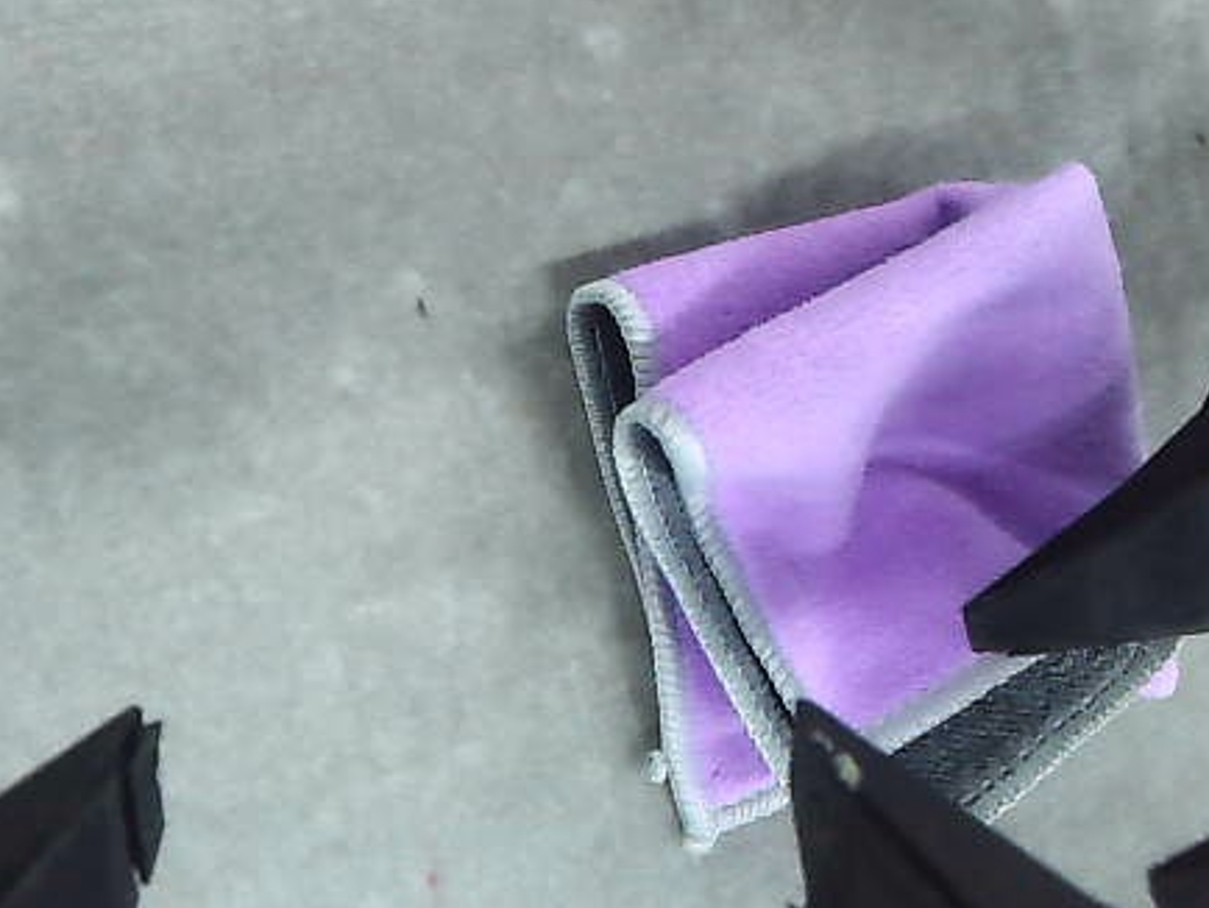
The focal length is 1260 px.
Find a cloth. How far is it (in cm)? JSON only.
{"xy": [848, 410], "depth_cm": 24.0}
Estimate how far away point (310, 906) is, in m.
0.243
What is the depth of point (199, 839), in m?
0.235
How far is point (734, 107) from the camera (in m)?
0.281
